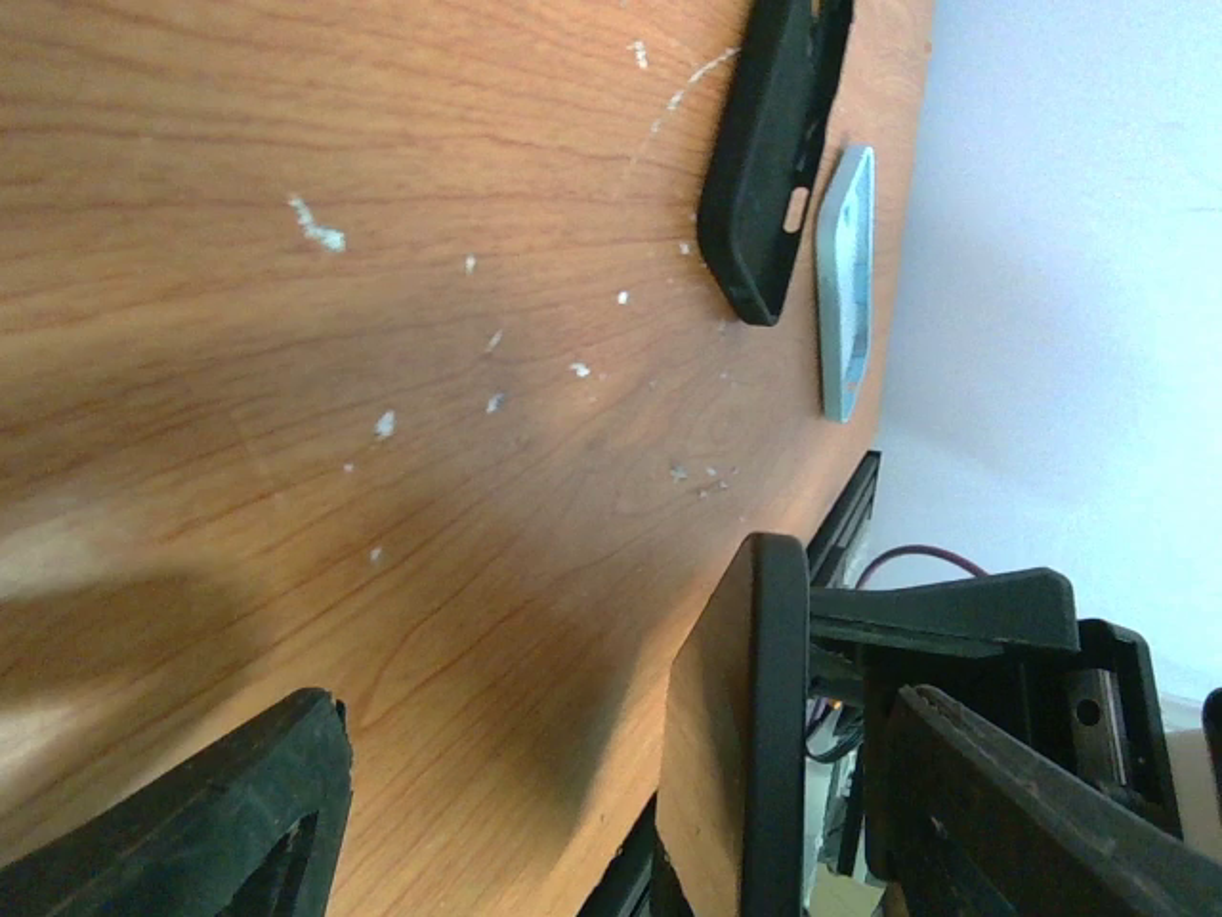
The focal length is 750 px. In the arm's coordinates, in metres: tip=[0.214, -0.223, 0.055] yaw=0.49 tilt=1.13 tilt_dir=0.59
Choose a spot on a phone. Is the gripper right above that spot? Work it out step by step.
Phone: pixel (736, 767)
Spot straight below the gripper: (328, 642)
Error right in the picture ≈ 0.013 m
Error up in the picture ≈ -0.012 m
Picture right, in the arm's axes = (cos(yaw), sin(yaw)) = (cos(0.49), sin(0.49)) = (0.882, 0.471)
Picture up, in the arm's axes = (-sin(yaw), cos(yaw)) = (-0.471, 0.882)
Move = error right · picture right + error up · picture up = 0.013 · (0.882, 0.471) + (-0.012) · (-0.471, 0.882) = (0.017, -0.004) m
Goal = tip + move = (0.214, -0.223) + (0.017, -0.004) = (0.231, -0.227) m
Distance to move = √(0.017² + (-0.004)²) = 0.017 m
Lined up (within 0.02 m)? 0.017 < 0.02, so yes
